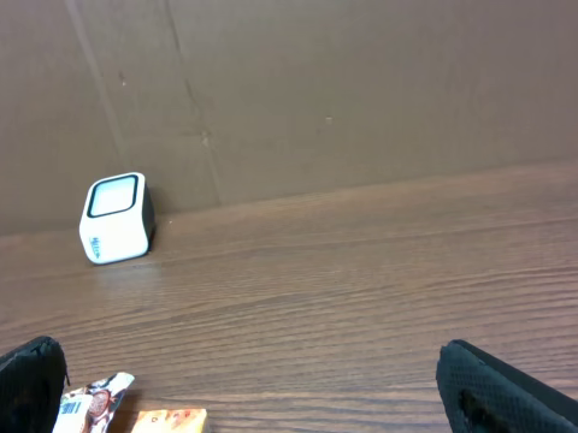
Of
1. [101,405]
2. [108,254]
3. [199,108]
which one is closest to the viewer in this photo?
[101,405]

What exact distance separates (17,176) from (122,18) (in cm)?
33.8

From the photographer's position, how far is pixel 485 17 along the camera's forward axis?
0.511m

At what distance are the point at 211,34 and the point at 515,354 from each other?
49.9cm

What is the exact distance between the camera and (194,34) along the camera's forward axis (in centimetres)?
52.6

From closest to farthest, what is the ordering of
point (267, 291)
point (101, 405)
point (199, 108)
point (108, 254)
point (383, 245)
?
point (101, 405) → point (267, 291) → point (383, 245) → point (108, 254) → point (199, 108)

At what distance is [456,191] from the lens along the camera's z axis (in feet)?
1.811

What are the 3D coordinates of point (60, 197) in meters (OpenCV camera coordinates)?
(-0.401, -0.033, 0.651)

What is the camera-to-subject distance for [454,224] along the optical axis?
481mm

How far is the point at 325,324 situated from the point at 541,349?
6.43 inches

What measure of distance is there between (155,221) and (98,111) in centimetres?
19.5

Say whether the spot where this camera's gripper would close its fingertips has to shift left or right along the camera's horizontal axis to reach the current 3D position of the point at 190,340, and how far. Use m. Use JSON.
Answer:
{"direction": "left", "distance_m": 0.086}

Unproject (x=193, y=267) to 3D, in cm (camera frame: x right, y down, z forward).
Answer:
(-12.2, 6.5, 48.6)

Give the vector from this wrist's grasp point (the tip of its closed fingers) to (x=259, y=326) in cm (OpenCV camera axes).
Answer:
(-2.0, 7.0, 27.7)

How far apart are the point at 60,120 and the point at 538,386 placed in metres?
0.682

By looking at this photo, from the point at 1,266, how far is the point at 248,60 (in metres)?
0.497

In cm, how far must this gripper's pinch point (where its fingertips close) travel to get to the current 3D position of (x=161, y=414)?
21.3

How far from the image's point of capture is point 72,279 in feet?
1.662

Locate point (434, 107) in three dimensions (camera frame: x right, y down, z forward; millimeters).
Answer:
(201, -152, 562)

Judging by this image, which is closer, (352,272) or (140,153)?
(352,272)

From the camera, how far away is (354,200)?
58.1 cm

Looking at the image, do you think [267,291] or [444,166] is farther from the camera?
[444,166]

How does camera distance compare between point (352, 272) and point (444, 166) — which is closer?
point (352, 272)

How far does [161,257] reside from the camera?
1.709 feet

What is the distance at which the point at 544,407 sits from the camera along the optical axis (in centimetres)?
6.6

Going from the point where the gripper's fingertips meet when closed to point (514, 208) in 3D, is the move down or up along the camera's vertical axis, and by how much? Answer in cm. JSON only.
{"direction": "up", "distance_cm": 4.4}

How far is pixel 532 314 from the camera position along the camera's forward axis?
33.7cm
